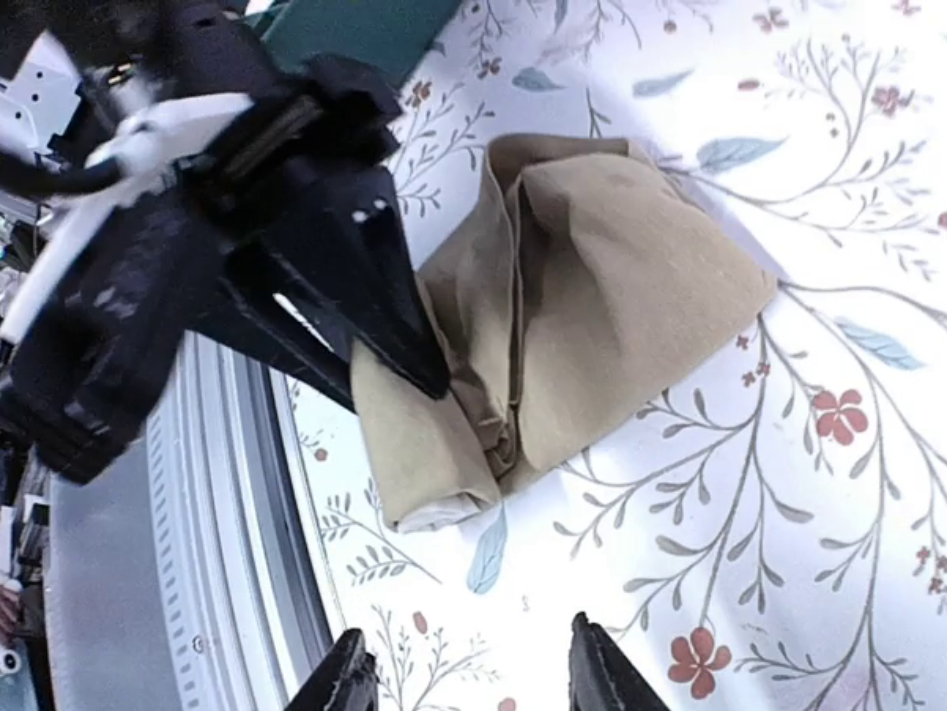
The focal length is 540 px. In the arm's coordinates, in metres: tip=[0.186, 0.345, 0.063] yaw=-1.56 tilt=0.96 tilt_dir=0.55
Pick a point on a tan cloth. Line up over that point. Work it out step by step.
Tan cloth: at (585, 284)
Going straight down, the gripper lands at: (598, 614)
Offset right in the picture: about 0.010 m (measured parallel to the ground, though from here the point appears left of the landing spot)
Offset up in the picture: about 0.094 m
Picture right, in the arm's axes = (cos(yaw), sin(yaw)) = (cos(-1.56), sin(-1.56)) = (0.011, -1.000)
Picture up, in the arm's axes = (-sin(yaw), cos(yaw)) = (1.000, 0.011)
Move = offset right * picture right + offset up * picture up = 0.010 * (0.011, -1.000) + 0.094 * (1.000, 0.011) = (0.094, -0.009) m
New position = tip + move = (0.186, 0.345) + (0.094, -0.009) = (0.280, 0.336) m
Length of the move = sqrt(0.094^2 + (-0.009)^2) = 0.094 m
Lined up before moving (within 0.02 m)? 0.094 >= 0.02, so no
